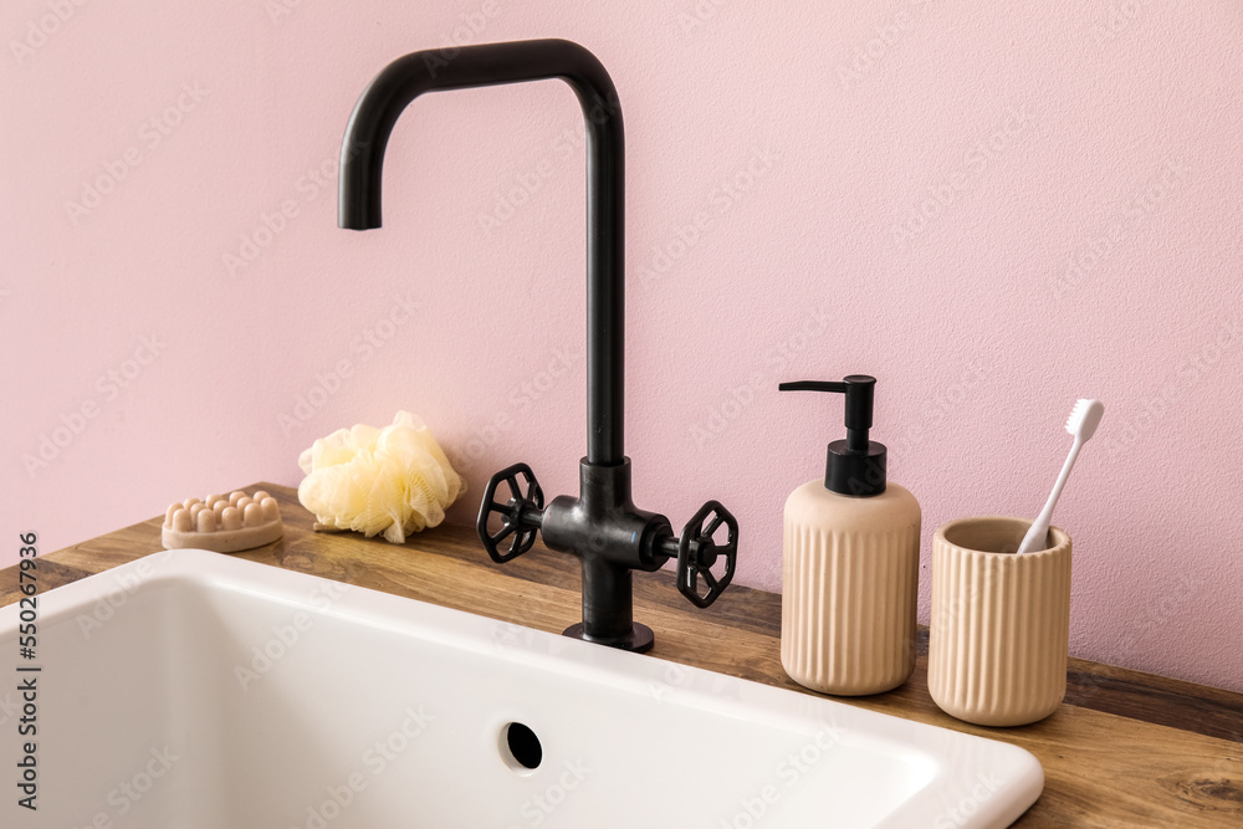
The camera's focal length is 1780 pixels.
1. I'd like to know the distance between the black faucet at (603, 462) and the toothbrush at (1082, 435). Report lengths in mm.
273 mm
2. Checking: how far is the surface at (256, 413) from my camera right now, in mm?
1430 mm
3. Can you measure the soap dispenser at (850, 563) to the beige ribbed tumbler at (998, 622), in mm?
88 mm
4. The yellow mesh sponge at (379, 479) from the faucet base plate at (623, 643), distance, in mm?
261 mm
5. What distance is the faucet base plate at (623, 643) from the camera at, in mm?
1064 mm
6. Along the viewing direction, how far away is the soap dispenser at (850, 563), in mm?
987 mm
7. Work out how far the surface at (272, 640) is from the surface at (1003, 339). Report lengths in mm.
481 mm
